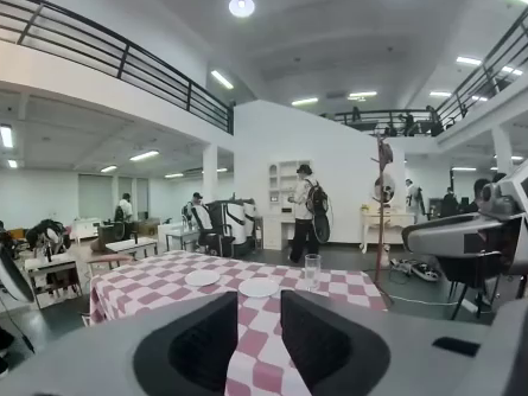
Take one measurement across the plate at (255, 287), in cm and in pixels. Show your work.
True size ~ 15.1 cm
Edges: (239, 287), (278, 287)
Apparent size = 278 - 239 = 39 px
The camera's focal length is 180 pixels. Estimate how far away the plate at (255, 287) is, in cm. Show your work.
Distance = focal length * true size / apparent size = 180 * 15.1 / 39 = 69.7 cm
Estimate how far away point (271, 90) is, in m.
6.873
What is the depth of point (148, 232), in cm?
567.7
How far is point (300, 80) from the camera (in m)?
6.108
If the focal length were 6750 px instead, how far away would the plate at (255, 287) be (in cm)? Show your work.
Distance = focal length * true size / apparent size = 6750 * 15.1 / 39 = 2613.5 cm
